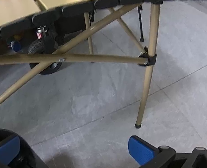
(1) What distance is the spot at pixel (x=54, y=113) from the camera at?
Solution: 655 millimeters.
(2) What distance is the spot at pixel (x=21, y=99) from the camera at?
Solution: 711 millimeters.
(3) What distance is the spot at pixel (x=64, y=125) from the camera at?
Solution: 616 millimeters.
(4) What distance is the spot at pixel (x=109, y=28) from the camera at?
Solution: 1137 millimeters.
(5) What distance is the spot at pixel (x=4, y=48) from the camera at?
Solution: 1051 millimeters.
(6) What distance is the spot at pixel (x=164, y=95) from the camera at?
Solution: 709 millimeters.
